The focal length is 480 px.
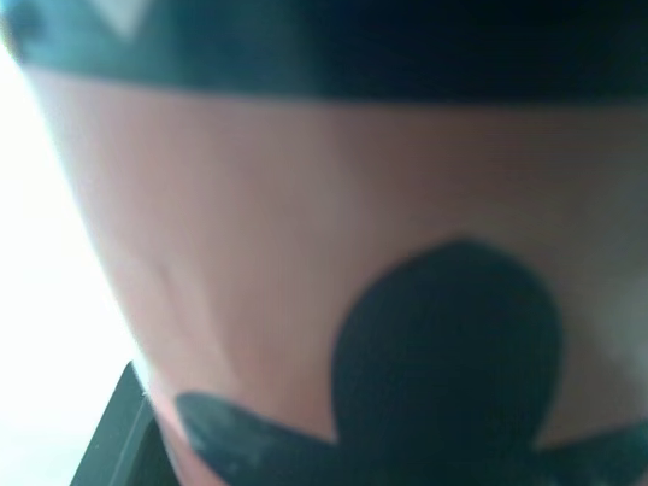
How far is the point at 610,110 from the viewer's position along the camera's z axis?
0.043m

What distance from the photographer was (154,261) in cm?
6.2

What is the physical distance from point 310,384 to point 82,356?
11.8 centimetres

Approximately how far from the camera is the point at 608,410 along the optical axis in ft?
0.199

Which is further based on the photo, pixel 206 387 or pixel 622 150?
pixel 206 387

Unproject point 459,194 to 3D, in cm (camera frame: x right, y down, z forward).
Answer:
(1.3, -0.5, 4.7)

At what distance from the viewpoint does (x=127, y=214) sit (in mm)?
61

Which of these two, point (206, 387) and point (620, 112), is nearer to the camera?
point (620, 112)

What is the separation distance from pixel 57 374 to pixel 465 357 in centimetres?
13.4

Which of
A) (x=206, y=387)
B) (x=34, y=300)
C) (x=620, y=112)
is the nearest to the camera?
(x=620, y=112)

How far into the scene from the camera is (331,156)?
47 millimetres

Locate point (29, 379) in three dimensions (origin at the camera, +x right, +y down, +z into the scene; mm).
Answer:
(-88, 41, 143)

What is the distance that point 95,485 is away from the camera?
2.52 inches

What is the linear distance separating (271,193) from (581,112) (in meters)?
0.031

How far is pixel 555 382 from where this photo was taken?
56mm

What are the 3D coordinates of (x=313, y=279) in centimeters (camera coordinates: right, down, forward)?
(-0.1, 0.4, 5.3)

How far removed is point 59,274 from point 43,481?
0.300 feet

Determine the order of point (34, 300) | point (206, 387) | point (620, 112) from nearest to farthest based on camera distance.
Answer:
point (620, 112) → point (206, 387) → point (34, 300)

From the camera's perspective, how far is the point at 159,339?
6.8 cm

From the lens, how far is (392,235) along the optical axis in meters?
0.049

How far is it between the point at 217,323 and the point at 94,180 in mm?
24

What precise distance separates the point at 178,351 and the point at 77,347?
10.6 centimetres

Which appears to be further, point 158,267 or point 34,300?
point 34,300
